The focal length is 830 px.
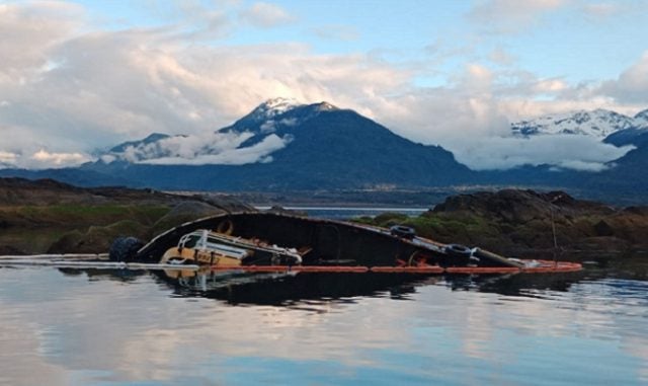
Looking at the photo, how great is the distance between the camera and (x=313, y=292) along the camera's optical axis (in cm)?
3894

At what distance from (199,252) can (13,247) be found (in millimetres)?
23655

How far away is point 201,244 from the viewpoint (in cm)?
5153

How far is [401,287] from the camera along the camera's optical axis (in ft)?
139

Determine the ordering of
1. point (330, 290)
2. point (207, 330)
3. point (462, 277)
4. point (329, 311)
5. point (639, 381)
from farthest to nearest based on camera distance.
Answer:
point (462, 277), point (330, 290), point (329, 311), point (207, 330), point (639, 381)

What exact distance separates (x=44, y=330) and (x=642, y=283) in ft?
115

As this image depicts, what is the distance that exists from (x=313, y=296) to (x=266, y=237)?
17.4m

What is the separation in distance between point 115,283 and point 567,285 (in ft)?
80.0

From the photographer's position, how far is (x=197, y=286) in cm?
4053

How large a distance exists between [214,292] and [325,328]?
11486 mm

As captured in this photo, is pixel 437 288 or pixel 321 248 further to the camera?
pixel 321 248

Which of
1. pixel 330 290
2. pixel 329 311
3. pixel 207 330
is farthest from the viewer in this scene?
pixel 330 290

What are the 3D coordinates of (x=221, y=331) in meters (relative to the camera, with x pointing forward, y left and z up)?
(26.58, 3.28, -4.43)

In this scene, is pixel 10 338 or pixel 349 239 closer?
pixel 10 338

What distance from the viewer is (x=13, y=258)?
5331 centimetres

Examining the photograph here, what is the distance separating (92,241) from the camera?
65.8 meters

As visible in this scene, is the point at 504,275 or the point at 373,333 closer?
the point at 373,333

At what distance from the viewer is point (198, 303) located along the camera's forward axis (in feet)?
110

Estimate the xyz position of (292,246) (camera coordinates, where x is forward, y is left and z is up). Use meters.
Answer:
(54.25, 2.08, -3.49)

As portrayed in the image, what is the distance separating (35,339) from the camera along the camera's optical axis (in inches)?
973

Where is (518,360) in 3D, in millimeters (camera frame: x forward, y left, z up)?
(23391, -5472, -4691)

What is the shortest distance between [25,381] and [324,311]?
1429 cm

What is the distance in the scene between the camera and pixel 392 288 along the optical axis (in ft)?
137
